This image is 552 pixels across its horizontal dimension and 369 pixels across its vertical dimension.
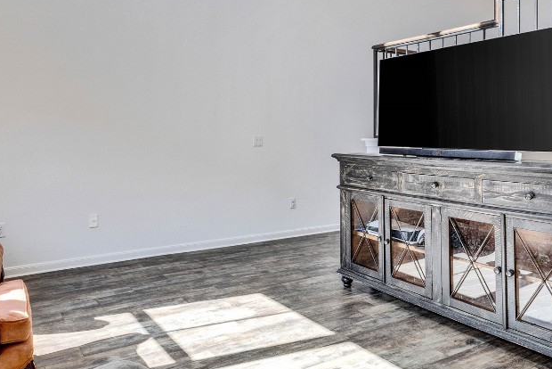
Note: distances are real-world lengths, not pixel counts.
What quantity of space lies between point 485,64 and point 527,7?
474 centimetres

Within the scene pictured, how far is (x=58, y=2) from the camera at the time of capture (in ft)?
12.2

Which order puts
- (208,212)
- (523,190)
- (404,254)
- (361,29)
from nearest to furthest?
(523,190) < (404,254) < (208,212) < (361,29)

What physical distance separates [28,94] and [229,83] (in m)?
1.97

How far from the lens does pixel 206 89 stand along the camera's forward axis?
462 cm

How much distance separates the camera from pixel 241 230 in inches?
197

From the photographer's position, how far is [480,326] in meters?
2.98

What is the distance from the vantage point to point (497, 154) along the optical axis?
2.90 meters

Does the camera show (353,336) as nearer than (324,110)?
Yes

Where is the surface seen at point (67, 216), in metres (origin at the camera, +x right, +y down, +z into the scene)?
(-1.85, 0.28, 3.96)

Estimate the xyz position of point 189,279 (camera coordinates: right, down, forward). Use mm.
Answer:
(-723, 762, 3870)

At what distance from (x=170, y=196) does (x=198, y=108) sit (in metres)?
0.92

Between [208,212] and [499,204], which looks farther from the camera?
[208,212]

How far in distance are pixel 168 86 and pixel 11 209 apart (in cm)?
180

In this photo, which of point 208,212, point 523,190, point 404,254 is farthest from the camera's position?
point 208,212

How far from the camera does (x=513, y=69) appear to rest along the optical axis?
282 centimetres

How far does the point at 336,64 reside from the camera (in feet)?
18.2

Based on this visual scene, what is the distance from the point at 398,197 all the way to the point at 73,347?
2.24 metres

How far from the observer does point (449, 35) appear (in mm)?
3544

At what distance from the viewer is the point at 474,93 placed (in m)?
3.03

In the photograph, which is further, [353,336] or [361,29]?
[361,29]

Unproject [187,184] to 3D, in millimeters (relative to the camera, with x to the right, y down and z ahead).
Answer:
(-888, -1, 4601)

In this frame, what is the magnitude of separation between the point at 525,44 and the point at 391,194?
1192 mm
